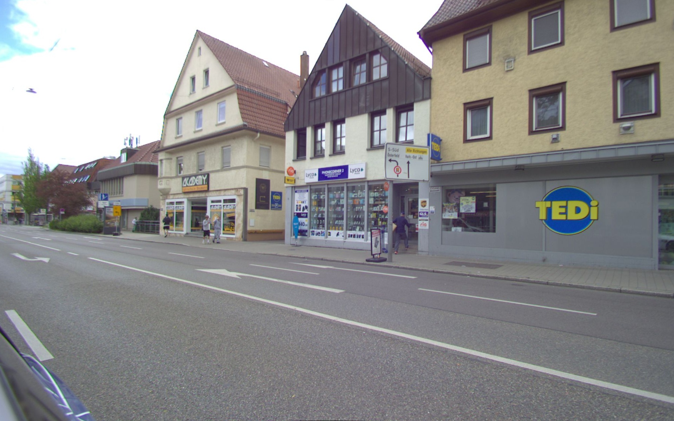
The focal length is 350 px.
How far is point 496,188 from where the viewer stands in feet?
44.7

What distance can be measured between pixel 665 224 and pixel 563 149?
129 inches

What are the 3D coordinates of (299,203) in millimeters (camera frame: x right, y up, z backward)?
(-1755, 303, -19246)

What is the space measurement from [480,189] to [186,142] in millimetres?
22672

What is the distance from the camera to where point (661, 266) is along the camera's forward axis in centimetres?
954

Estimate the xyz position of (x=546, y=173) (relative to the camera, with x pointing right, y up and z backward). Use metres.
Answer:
(6.97, 1.14, -11.39)

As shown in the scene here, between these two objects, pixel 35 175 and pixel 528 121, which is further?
pixel 35 175

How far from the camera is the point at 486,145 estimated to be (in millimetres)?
12756

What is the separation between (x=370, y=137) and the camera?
1638cm

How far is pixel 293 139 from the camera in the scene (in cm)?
1956

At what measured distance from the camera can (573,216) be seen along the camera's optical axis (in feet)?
35.8

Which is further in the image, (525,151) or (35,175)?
(35,175)

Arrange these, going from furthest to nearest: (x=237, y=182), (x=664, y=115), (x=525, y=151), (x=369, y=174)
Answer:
(x=237, y=182) > (x=369, y=174) > (x=525, y=151) > (x=664, y=115)

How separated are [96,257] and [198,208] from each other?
15.3 meters

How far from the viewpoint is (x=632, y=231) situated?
9.99 metres

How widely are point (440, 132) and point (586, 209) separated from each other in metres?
5.61

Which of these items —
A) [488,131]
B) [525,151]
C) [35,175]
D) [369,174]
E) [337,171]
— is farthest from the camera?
[35,175]

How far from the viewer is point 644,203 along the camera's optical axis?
984 centimetres

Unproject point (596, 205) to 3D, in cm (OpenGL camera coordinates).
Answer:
(797, 12, -1053)

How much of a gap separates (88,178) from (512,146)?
81.2 metres

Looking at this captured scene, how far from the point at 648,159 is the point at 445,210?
238 inches

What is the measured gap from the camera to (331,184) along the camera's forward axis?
17.7 m

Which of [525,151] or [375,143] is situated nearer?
[525,151]
